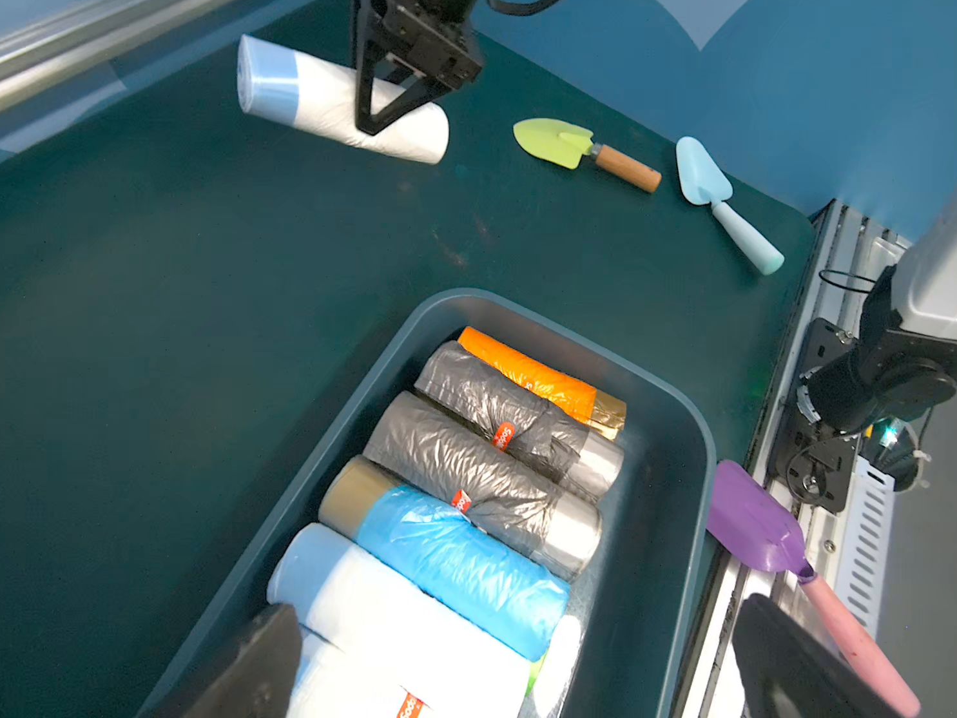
Prompt: In a frame centered on the grey roll at pixel (557, 445) with image x pointing right, is the x coordinate of the white roll at pixel (359, 603) negative or positive?
Response: Negative.

Prompt: Which edge should a side-to-side scan start from, left or right, if the grey roll at pixel (557, 445) is meant to come ahead of the white roll at pixel (359, 603)?
Response: Right.

Prompt: Zoomed in at the bottom of this image and scrolling up, which of the white roll at pixel (359, 603) or the grey roll at pixel (557, 445) comes into view first?
Response: The white roll.

